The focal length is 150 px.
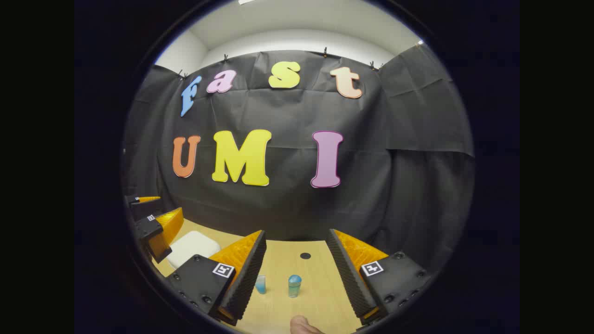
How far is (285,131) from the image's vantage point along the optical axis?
71.6 centimetres

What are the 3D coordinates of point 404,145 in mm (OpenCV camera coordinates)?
(623, -230, 678)

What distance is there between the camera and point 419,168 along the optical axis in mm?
621

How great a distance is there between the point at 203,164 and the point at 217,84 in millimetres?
587

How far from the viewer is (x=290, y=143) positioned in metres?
0.725

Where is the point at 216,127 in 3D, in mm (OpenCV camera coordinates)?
(-441, -341, 730)

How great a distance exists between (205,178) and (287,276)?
71.6 centimetres

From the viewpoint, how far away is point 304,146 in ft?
2.384

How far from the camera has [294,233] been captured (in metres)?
0.820

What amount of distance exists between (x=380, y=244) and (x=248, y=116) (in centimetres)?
118.9

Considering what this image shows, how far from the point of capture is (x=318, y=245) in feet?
2.662

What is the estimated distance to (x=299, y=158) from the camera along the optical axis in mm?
732

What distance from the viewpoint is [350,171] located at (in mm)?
769

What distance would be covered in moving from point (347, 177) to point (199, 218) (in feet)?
3.073
